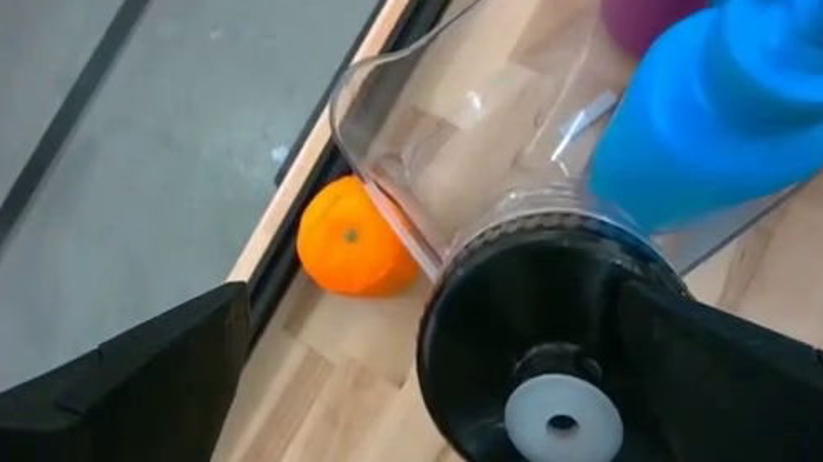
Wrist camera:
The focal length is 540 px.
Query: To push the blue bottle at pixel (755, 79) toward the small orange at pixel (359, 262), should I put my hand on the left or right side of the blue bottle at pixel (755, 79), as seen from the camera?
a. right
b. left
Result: a
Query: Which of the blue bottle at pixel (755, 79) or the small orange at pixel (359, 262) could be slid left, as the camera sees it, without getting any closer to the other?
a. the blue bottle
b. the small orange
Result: b
